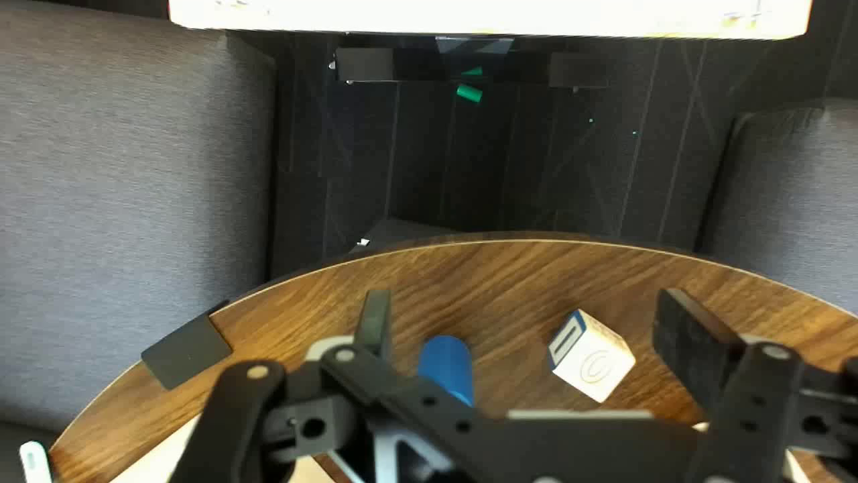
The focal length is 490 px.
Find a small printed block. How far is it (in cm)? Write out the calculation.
Position in the image: (591, 357)
Edges: (557, 333), (621, 379)
Size in the image = √((621 - 557)² + (379 - 333)²) = 79 px
Physical size ≈ 3.8 cm
Distance = focal length × physical size / size in the image = 490 × 3.8 / 79 = 23.6 cm
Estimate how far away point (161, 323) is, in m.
0.770
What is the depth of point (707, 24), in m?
0.464
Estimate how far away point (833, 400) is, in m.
0.111
